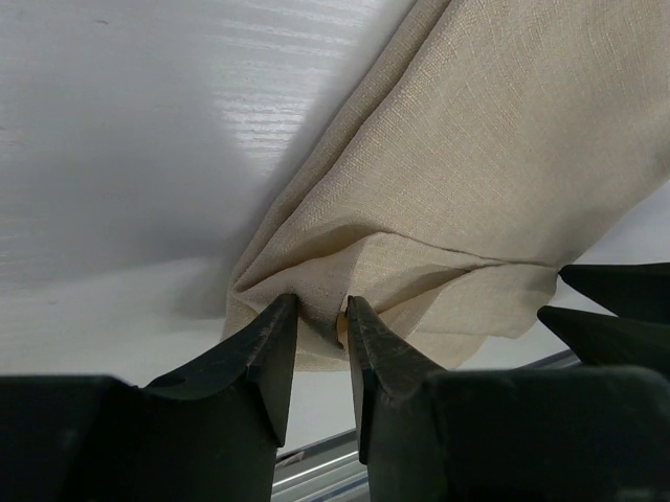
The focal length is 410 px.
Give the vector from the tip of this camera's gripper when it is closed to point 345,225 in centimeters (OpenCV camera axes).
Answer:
(0.9, -2.9, 1.8)

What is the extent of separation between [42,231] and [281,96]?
0.084 meters

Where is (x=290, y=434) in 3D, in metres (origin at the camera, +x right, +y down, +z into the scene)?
(-0.031, 0.117, 0.268)

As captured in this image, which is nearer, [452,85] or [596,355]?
[452,85]

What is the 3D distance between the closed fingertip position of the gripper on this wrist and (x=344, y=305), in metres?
0.013

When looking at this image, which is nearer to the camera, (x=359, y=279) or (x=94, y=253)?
(x=94, y=253)

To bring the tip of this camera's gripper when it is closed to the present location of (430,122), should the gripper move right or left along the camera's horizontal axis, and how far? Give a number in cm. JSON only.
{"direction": "right", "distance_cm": 4.1}

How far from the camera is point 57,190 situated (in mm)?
118

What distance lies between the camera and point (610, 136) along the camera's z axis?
0.222 metres

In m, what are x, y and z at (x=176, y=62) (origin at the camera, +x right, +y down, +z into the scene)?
(-0.045, -0.054, 0.113)

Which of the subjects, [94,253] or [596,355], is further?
[596,355]

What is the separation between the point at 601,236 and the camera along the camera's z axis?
304 mm

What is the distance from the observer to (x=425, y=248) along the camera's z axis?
203 millimetres

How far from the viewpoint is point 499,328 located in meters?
0.300

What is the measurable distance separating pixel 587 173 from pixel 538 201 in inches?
1.44

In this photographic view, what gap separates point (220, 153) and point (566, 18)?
143 millimetres

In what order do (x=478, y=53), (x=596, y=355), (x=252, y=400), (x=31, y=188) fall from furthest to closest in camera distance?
1. (x=596, y=355)
2. (x=478, y=53)
3. (x=31, y=188)
4. (x=252, y=400)

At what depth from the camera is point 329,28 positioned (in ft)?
0.415

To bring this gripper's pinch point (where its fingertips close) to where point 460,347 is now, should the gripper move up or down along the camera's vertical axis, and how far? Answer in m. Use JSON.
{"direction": "down", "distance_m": 0.050}

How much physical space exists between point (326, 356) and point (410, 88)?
114mm

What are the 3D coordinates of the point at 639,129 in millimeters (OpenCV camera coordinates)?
(172, -73, 231)

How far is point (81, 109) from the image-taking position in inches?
4.29

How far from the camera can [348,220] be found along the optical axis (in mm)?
166

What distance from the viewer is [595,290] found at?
282mm

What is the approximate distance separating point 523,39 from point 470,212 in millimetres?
79

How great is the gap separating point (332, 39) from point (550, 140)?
0.128 meters

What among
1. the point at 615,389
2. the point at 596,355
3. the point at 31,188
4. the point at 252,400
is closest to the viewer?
the point at 615,389
